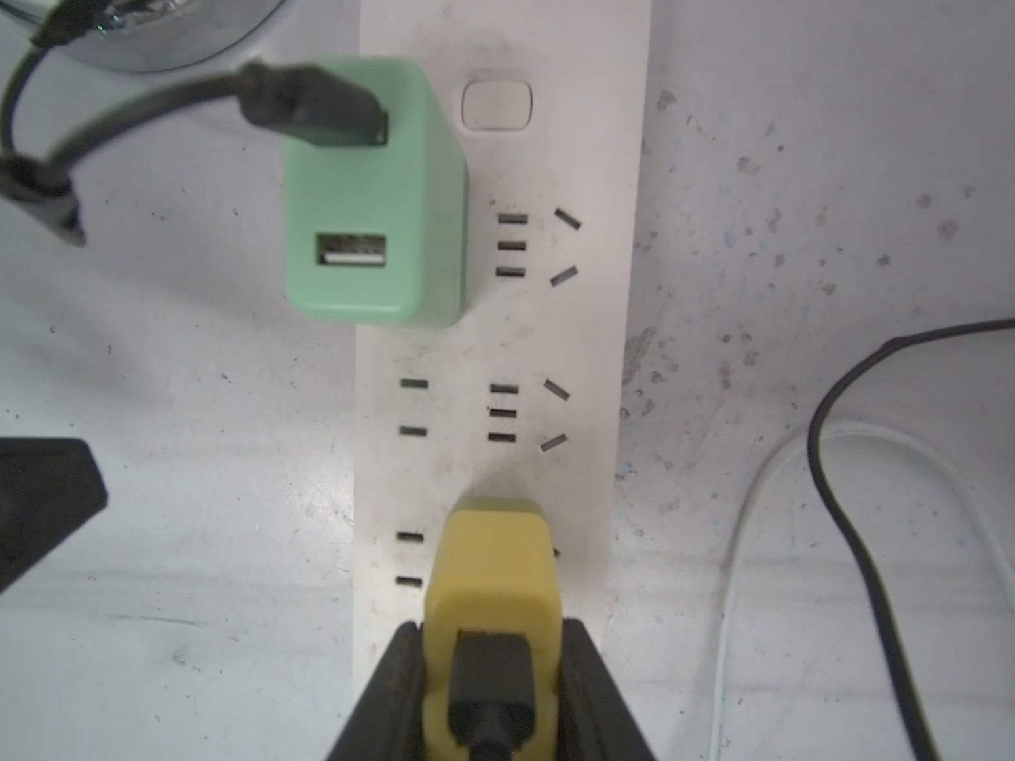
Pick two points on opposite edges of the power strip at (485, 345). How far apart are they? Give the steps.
Physical size: about 7.4 cm
Opposite edges: (357, 344), (623, 348)
Size in pixels = sqrt((623 - 357)^2 + (348 - 344)^2) = 266 px
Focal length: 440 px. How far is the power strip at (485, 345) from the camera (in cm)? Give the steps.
Depth = focal length * physical size / size in pixels = 440 * 7.4 / 266 = 12.2 cm
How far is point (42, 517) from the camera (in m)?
0.079
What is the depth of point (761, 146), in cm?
13.6
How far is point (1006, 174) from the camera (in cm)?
13.0
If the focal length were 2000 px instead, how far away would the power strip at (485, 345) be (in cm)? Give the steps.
Depth = focal length * physical size / size in pixels = 2000 * 7.4 / 266 = 55.6 cm
